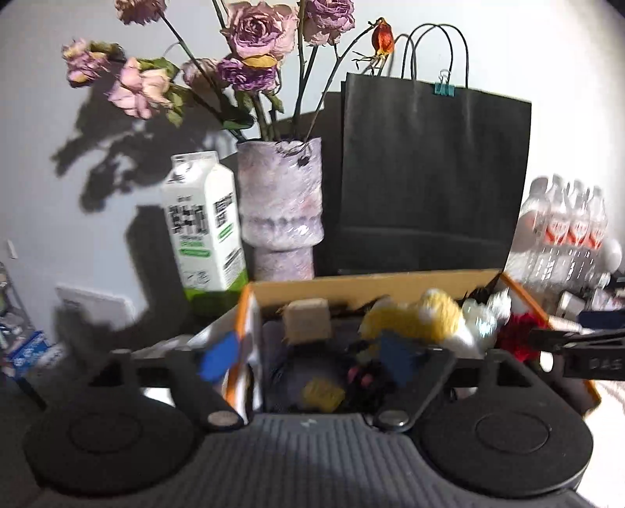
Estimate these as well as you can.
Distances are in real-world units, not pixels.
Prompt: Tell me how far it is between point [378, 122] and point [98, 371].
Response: About 35.3 centimeters.

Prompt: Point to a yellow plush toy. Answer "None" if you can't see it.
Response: [418, 317]

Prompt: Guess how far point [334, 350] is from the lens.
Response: About 26.8 centimeters.

